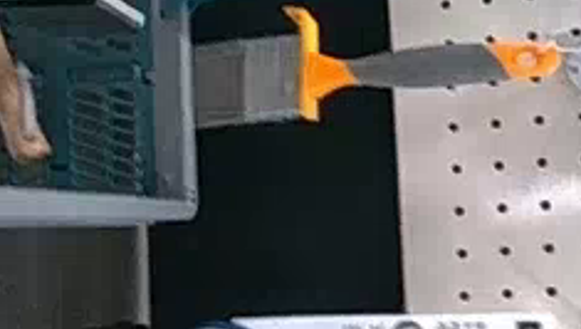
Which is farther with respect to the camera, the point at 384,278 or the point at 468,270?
the point at 384,278

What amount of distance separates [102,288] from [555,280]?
385 mm

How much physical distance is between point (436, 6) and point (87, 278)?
36.5cm

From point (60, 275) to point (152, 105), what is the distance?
204 millimetres

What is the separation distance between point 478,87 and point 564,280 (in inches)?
5.67

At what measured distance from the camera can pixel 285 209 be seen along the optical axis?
51.6 centimetres

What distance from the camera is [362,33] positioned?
0.48 meters

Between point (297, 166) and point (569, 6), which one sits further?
point (297, 166)

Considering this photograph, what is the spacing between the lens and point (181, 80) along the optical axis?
13.15 inches

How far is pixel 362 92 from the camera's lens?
0.50m

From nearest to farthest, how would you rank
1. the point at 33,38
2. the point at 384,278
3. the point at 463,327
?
1. the point at 463,327
2. the point at 33,38
3. the point at 384,278

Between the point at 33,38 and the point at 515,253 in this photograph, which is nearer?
the point at 515,253

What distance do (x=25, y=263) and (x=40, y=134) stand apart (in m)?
0.13

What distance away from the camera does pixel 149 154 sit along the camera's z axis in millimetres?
338

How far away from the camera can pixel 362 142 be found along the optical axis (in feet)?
1.63

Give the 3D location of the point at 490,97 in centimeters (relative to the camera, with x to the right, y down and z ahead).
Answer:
(13.8, -4.7, 35.6)

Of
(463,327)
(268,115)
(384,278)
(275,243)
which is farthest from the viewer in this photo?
(275,243)

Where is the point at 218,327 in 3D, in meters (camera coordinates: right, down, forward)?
(-0.039, 0.091, 0.306)

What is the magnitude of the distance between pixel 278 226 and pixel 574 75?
29.4 centimetres

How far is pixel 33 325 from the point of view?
43.7cm

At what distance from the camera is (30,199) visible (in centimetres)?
21.9

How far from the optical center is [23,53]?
0.37 m

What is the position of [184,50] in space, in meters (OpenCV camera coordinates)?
(-0.060, -0.066, 0.338)
